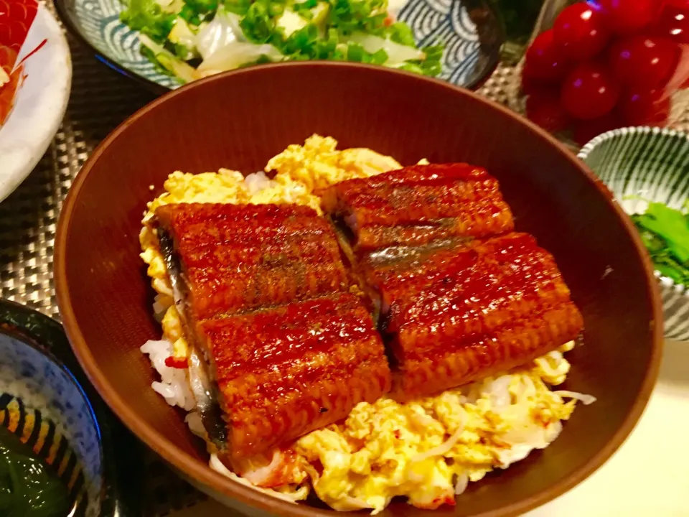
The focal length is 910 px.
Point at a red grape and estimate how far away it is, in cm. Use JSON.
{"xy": [644, 60], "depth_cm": 36.3}
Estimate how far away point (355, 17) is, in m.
0.424
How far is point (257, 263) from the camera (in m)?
0.275
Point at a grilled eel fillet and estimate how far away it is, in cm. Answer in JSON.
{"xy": [263, 322], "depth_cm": 26.3}
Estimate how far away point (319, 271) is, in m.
0.280
